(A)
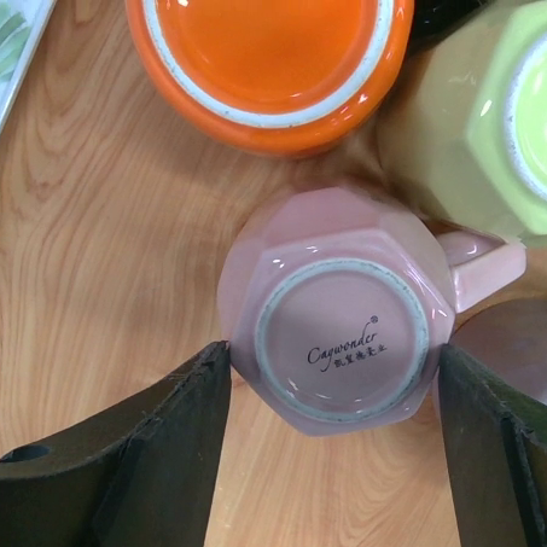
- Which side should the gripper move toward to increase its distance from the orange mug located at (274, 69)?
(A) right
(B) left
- (A)
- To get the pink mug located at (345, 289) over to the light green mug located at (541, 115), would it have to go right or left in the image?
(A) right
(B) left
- (A)
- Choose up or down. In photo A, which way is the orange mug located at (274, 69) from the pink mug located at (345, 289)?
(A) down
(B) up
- (B)
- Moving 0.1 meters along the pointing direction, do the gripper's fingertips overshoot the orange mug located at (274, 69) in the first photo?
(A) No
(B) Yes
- (B)
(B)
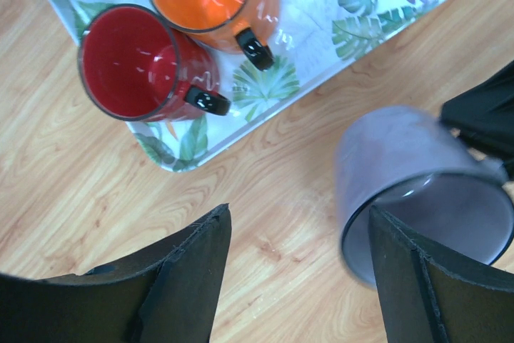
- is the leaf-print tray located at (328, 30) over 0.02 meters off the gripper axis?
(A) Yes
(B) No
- (A)
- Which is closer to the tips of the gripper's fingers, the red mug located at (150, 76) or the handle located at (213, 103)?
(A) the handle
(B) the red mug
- (A)
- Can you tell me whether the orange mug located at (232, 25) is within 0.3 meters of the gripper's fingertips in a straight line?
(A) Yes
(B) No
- (A)
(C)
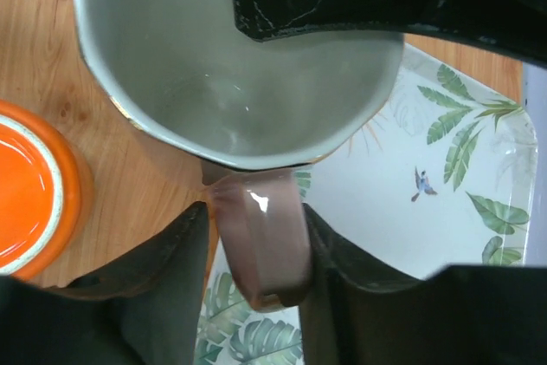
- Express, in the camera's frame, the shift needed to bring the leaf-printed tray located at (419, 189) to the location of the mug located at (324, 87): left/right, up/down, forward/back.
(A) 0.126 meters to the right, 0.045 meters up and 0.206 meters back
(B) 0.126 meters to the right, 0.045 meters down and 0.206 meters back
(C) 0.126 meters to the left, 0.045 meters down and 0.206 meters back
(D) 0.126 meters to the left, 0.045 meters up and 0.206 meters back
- (D)
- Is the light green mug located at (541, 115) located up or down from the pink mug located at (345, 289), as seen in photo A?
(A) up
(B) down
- (A)
